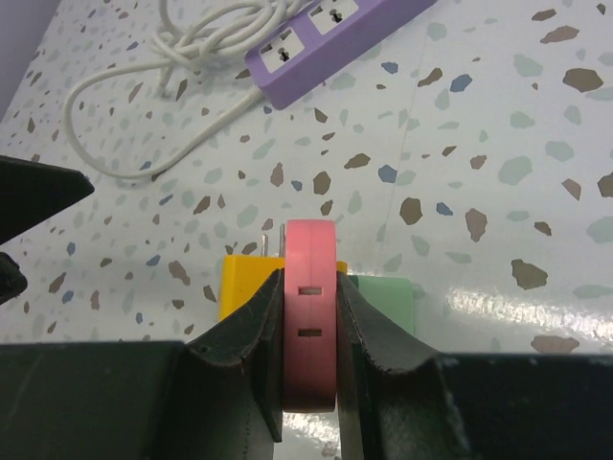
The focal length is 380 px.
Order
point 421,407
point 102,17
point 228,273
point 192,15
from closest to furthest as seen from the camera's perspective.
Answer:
1. point 421,407
2. point 228,273
3. point 192,15
4. point 102,17

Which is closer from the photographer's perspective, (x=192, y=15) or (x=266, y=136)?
(x=266, y=136)

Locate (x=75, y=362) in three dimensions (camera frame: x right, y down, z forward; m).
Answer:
(-0.021, 0.011, 0.033)

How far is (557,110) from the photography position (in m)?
0.228

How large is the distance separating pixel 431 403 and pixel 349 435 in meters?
0.064

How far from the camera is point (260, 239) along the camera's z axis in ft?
0.948

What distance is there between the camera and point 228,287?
170 millimetres

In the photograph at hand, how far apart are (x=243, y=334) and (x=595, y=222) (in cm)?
20.8

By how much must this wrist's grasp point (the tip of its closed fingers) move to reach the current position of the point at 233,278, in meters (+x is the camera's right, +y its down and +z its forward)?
(-0.035, 0.001, 0.021)

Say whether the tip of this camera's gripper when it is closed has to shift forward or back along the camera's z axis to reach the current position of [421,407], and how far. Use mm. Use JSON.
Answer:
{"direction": "back", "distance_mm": 104}

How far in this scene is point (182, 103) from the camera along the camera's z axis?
37.9cm

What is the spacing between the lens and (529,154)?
0.745ft

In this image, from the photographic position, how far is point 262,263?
0.174 m

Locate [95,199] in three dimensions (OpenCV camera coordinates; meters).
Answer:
(-0.228, -0.037, 0.389)

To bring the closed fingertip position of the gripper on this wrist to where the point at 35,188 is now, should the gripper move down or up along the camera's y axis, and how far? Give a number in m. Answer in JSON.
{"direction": "up", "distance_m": 0.041}

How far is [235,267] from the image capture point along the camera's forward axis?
0.561ft

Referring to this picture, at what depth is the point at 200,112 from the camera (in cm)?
36.3

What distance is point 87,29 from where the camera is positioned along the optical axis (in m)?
0.520

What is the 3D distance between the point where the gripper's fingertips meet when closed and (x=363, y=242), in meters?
0.110

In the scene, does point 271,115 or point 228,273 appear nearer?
point 228,273

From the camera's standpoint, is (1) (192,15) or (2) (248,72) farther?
(1) (192,15)

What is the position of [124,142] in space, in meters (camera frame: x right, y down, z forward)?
(-0.201, -0.100, 0.398)

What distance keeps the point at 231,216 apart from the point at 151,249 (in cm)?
8.5

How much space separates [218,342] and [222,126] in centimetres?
29.9

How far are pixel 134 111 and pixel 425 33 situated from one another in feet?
1.013

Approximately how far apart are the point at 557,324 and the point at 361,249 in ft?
0.386

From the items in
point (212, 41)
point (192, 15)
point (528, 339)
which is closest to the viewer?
point (528, 339)
